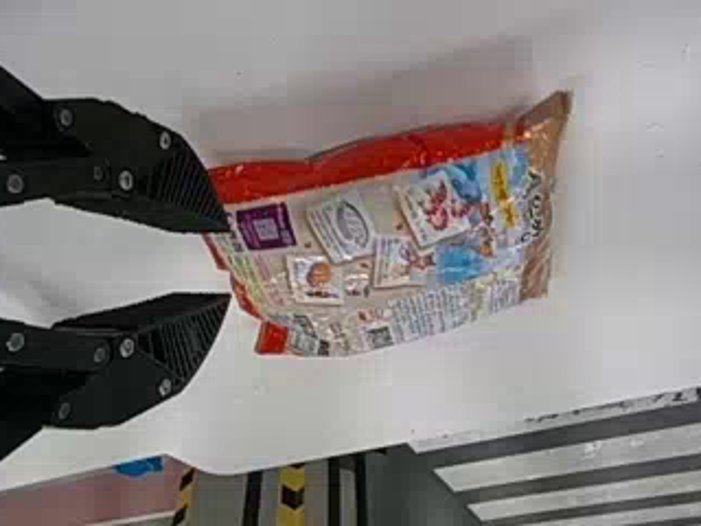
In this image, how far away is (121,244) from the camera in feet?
1.138

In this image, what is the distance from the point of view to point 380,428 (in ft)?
1.955

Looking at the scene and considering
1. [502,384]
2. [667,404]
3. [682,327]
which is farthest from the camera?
[667,404]

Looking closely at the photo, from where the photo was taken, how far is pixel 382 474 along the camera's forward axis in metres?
3.013

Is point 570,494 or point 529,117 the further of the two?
point 570,494

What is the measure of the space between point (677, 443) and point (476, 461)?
120.6cm

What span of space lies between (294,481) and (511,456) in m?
1.341

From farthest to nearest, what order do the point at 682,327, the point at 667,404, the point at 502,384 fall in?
the point at 667,404 → the point at 502,384 → the point at 682,327

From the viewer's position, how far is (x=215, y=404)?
0.536 meters

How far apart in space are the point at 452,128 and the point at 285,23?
109 millimetres

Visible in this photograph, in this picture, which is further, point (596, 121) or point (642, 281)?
point (642, 281)

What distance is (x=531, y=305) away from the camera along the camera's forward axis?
16.03 inches

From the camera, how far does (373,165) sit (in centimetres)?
28.6

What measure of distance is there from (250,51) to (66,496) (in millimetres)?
3749

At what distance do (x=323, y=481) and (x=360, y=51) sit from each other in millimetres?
2619

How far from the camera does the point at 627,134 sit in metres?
0.278

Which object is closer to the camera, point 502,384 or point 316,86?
point 316,86

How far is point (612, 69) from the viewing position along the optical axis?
248 mm

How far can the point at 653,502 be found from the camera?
3.720 metres

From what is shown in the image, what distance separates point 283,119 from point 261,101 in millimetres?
16

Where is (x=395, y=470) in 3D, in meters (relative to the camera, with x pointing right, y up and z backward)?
(0.283, -1.300, -2.972)

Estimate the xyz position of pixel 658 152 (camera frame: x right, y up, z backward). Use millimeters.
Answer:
(194, 70, -288)

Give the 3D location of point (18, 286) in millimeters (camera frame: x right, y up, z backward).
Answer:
(-256, -18, -378)
